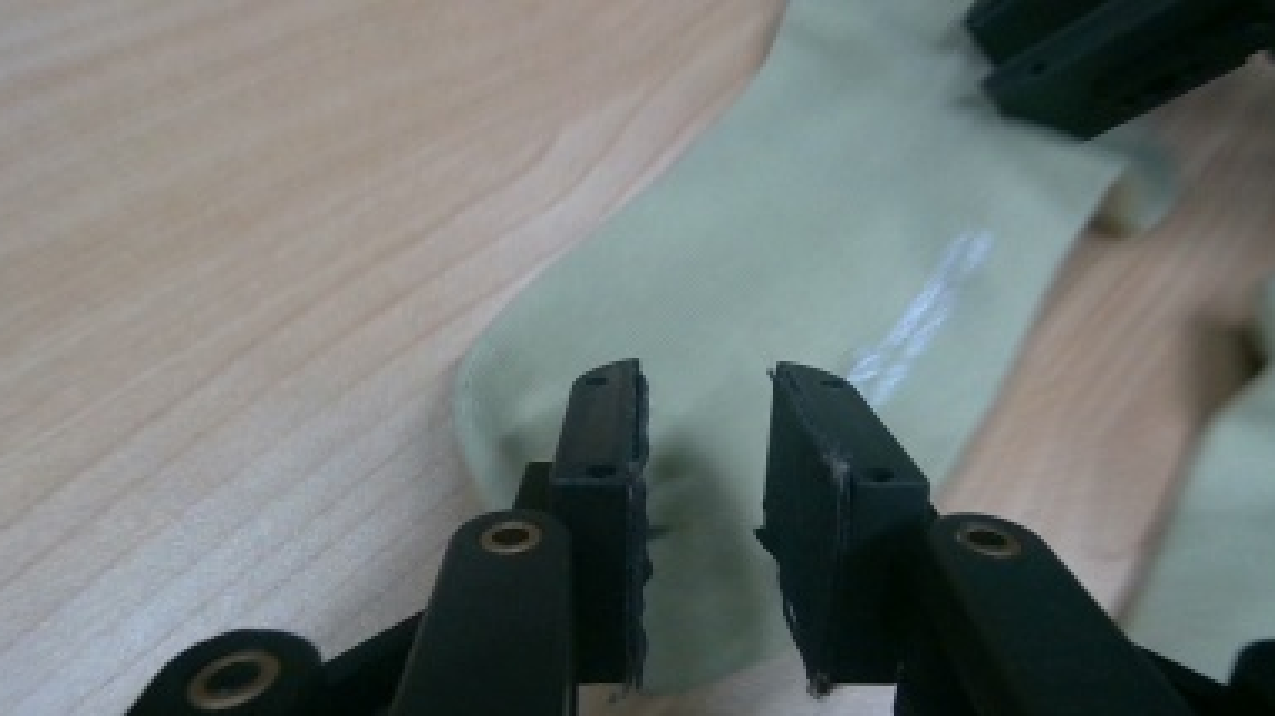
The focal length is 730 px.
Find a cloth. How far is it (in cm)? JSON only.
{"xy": [844, 242], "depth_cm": 14.2}
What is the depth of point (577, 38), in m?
0.168
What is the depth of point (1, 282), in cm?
12.5
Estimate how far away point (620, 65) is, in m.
0.165
